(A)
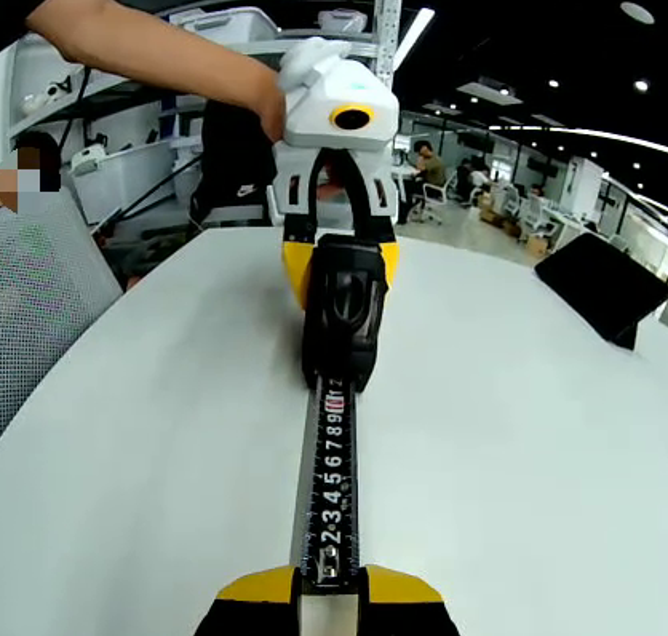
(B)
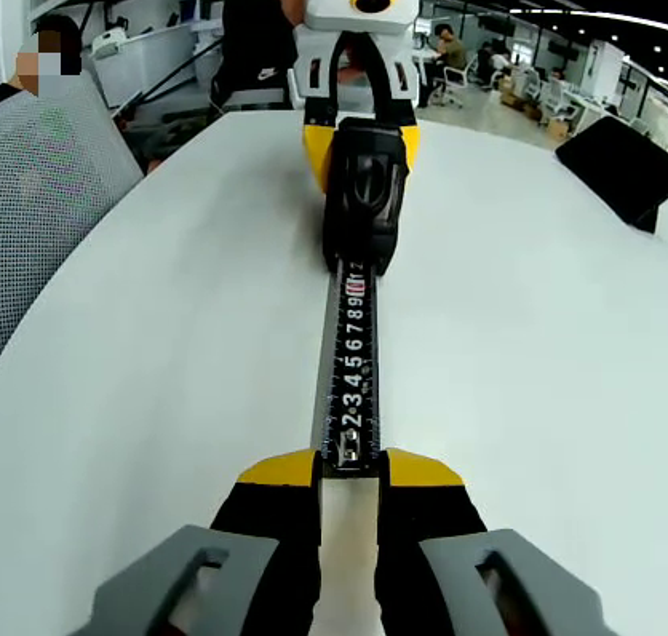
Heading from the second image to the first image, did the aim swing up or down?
up
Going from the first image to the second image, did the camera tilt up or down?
down
